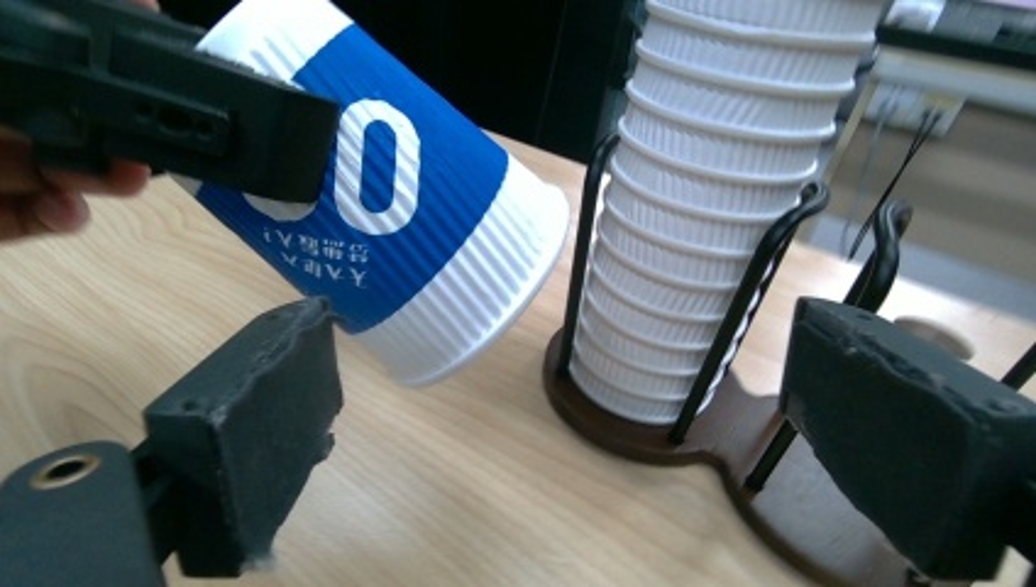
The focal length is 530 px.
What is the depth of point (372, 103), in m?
0.121
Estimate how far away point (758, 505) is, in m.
0.226
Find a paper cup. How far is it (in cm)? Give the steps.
Position in the image: (426, 240)
Endpoints: (282, 273), (430, 91)
Span in pixels = √((430 − 282)² + (273 − 91)²) = 235 px
True span ≈ 5.9 cm
Depth = focal length × true span ÷ span in pixels = 530 × 5.9 ÷ 235 = 13.3 cm
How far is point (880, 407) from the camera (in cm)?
7.2
